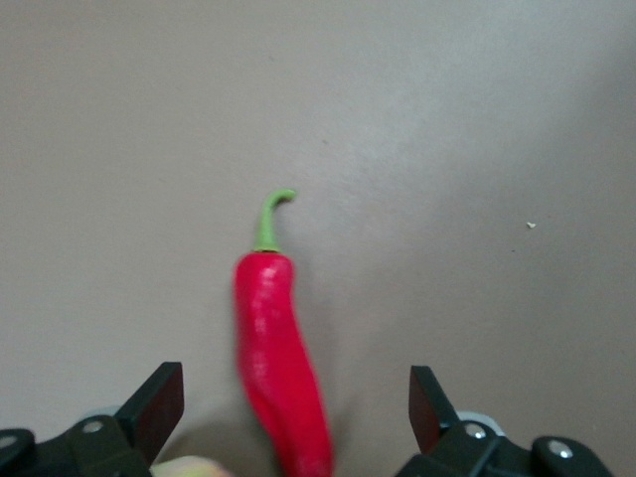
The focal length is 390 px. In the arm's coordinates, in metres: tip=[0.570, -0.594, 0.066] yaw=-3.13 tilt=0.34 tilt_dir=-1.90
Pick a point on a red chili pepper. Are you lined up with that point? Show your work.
Red chili pepper: at (274, 365)
Spot straight below the gripper: (293, 378)
Offset right in the picture: about -0.010 m
Offset up in the picture: about 0.007 m
Picture right, in the arm's axes = (cos(yaw), sin(yaw)) = (cos(-3.13), sin(-3.13)) = (-1.000, -0.012)
Picture up, in the arm's axes = (-sin(yaw), cos(yaw)) = (0.012, -1.000)
Move = offset right * picture right + offset up * picture up = -0.010 * (-1.000, -0.012) + 0.007 * (0.012, -1.000) = (0.010, -0.007) m
Target = tip + move = (0.570, -0.594) + (0.010, -0.007) = (0.580, -0.601) m
Length of the move = sqrt(0.010^2 + (-0.007)^2) = 0.012 m
Lined up (within 0.02 m)? 0.012 < 0.02, so yes
